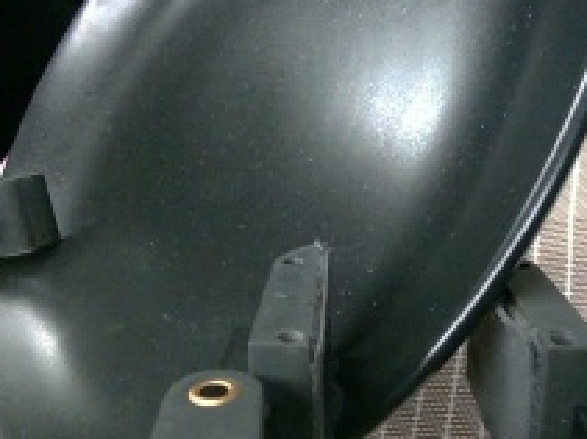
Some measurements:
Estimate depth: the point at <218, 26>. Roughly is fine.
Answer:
about 0.21 m
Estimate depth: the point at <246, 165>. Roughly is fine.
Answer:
about 0.18 m
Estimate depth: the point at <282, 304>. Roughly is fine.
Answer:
about 0.08 m
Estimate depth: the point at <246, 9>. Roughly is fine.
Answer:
about 0.20 m
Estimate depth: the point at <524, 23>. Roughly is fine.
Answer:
about 0.10 m
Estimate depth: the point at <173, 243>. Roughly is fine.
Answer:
about 0.18 m
